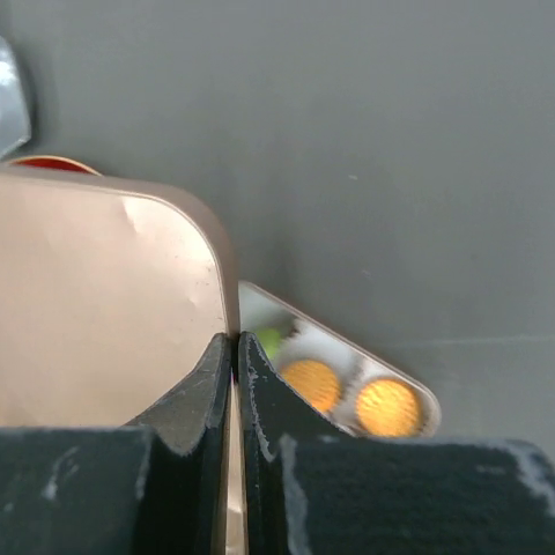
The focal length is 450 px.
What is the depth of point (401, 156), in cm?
38.4
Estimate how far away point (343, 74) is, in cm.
40.7
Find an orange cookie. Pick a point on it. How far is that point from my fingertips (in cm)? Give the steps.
Where the fingertips would meet: at (235, 343), depth ≈ 14.9 cm
Orange cookie: at (312, 378), depth ≈ 36.3 cm
Ahead = object depth - fingertip depth = 36.3 - 14.9 = 21.4 cm
Right of the fingertips ≈ 5.6 cm
Down from the fingertips ≈ 5.8 cm
Total distance = √(ahead² + right² + down²) = √(21.4² + 5.6² + 5.8²) = 22.9 cm
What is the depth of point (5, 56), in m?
0.51
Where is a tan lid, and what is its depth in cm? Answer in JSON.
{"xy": [104, 259], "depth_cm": 14.9}
